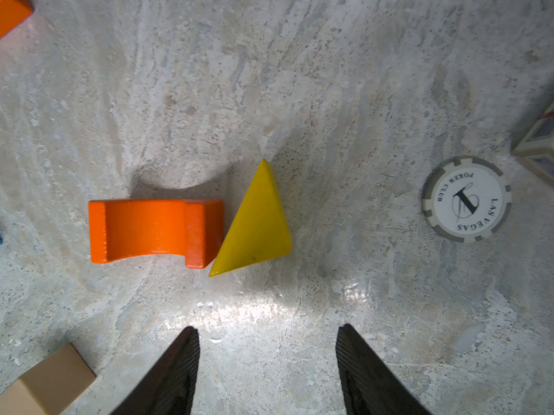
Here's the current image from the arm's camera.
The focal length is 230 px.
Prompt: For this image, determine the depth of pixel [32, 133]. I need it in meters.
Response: 0.134 meters.

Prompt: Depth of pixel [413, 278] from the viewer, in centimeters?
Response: 13.4 centimeters.

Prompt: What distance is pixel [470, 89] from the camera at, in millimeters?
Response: 126 millimeters.

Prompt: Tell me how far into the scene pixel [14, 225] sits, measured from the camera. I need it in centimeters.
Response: 13.9 centimeters.

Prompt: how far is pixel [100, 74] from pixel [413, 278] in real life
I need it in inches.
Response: 8.3 inches.

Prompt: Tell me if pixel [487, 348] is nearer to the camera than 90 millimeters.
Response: No.

